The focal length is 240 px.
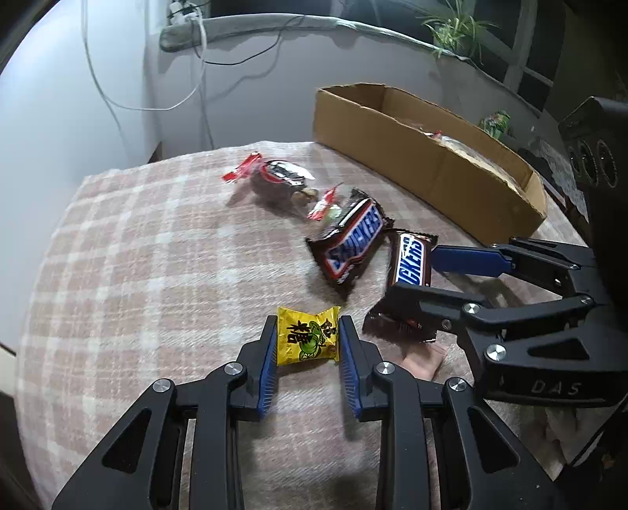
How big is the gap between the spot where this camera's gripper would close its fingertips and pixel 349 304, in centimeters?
2.6

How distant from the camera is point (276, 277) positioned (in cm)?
14.3

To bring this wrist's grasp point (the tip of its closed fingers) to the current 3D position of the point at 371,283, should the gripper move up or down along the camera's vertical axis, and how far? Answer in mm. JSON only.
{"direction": "up", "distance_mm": 21}

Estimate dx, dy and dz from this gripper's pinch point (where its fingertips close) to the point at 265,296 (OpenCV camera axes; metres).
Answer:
(-0.025, -0.015, 0.004)

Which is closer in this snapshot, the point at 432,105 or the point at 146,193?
the point at 146,193

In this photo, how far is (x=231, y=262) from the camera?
5.76 inches

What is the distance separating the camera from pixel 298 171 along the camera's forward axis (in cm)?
17.0

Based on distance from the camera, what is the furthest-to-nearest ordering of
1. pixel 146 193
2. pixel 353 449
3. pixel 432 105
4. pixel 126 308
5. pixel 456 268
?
pixel 432 105
pixel 146 193
pixel 456 268
pixel 126 308
pixel 353 449

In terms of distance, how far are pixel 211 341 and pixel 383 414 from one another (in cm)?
9.1

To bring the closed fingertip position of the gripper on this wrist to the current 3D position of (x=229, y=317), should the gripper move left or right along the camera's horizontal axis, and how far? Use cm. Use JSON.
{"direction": "left", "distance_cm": 4.3}

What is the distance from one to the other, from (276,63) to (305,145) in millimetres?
416

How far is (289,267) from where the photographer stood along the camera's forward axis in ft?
0.487

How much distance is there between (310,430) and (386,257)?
0.118 m

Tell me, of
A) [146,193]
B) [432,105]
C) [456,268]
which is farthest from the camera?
[432,105]

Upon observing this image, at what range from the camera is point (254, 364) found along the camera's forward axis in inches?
3.19

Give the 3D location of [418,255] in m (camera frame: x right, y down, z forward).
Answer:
(0.067, -0.003, 0.137)

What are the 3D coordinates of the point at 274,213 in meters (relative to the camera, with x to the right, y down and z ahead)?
(-0.026, -0.036, 0.175)

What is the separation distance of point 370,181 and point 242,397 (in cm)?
20.5

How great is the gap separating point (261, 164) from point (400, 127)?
0.388 feet

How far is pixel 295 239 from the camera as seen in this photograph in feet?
0.533

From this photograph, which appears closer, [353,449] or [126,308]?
[353,449]

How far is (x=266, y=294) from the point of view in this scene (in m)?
0.136

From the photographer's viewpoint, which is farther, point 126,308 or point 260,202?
point 260,202

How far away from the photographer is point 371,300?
0.139m

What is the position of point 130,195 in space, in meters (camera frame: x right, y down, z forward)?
(-0.169, -0.062, 0.176)

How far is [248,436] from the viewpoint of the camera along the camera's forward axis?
86 mm

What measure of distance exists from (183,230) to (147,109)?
0.507 metres
